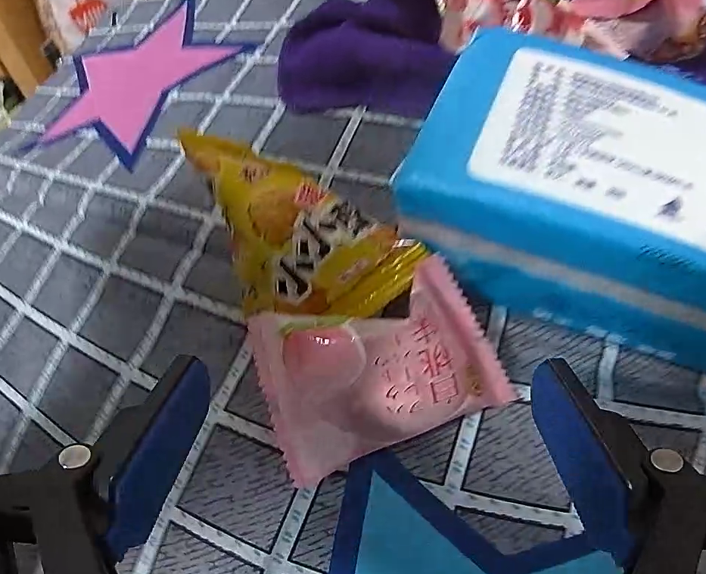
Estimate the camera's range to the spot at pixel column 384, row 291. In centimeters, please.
14.6 centimeters
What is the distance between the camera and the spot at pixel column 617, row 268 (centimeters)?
11.3 centimeters
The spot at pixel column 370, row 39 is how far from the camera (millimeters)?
193 millimeters
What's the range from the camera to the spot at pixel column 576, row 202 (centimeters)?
11.2 centimeters
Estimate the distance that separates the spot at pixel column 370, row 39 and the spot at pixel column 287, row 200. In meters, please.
0.105 meters
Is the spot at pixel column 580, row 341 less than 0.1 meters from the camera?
no
